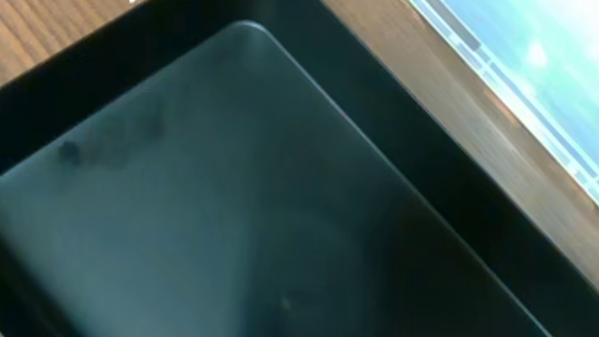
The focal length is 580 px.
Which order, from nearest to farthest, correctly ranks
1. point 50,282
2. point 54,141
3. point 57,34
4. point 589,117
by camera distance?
point 50,282, point 54,141, point 57,34, point 589,117

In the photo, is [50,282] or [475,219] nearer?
[50,282]

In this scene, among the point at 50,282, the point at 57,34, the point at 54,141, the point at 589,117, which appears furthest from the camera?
the point at 589,117

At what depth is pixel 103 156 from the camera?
26.3cm

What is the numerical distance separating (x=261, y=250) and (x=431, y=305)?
0.272 feet

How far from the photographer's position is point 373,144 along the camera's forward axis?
285 mm

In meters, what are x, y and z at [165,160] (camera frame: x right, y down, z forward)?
(-0.061, -0.003, 0.267)

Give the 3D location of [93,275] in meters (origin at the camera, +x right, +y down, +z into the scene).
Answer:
(-0.087, 0.046, 0.244)

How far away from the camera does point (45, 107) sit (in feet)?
0.806

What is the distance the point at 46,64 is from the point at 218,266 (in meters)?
0.108

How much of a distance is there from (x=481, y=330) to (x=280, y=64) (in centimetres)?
16.2

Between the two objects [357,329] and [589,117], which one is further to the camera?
[589,117]

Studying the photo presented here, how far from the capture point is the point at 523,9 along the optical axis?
0.325 meters

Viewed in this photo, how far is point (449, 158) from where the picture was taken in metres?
0.257

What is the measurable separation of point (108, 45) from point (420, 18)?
0.167 metres

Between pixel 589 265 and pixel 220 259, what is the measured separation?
185 millimetres

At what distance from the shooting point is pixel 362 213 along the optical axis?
273mm

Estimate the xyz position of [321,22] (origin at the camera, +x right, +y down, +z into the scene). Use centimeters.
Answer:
(1.0, -6.7, 26.9)

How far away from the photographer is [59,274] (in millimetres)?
242

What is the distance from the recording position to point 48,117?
25.1cm

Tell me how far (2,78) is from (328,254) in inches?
6.68

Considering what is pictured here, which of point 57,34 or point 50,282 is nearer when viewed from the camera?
point 50,282

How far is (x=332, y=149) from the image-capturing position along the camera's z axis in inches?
11.11
